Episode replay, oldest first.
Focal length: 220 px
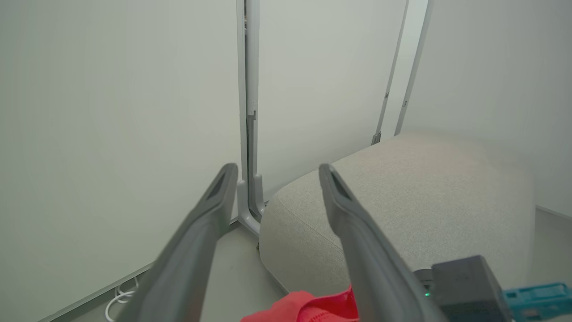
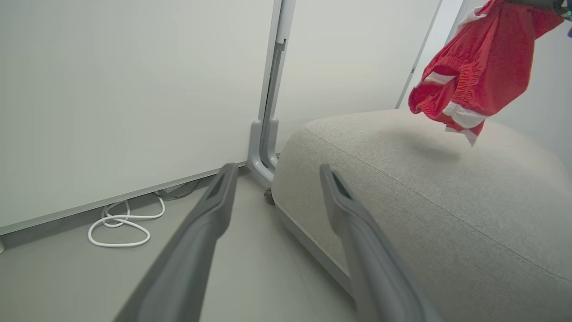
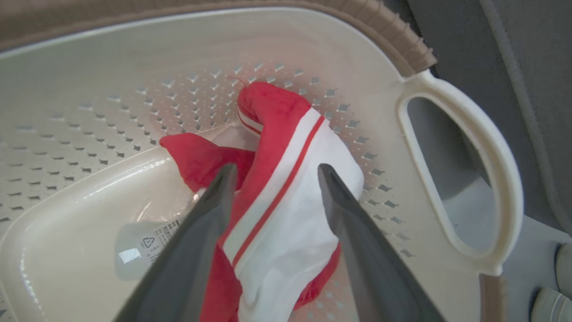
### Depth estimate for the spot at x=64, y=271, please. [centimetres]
about 16.9 centimetres

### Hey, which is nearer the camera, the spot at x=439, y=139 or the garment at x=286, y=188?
the garment at x=286, y=188

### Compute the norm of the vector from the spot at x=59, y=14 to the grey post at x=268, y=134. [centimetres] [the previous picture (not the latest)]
about 58.8 centimetres

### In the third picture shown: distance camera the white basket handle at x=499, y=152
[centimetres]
about 8.8 centimetres

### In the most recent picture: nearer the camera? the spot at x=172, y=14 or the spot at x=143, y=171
the spot at x=172, y=14

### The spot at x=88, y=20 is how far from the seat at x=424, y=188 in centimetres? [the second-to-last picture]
about 64.1 centimetres

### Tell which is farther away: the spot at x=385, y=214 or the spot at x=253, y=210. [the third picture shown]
the spot at x=385, y=214

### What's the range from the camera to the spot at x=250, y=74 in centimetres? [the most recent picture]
about 13.4 centimetres

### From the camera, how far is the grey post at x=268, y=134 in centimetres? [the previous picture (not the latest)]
about 80.8 centimetres

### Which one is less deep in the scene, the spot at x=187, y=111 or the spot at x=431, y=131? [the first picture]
the spot at x=187, y=111

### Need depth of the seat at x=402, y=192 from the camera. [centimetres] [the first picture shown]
about 56.9 centimetres

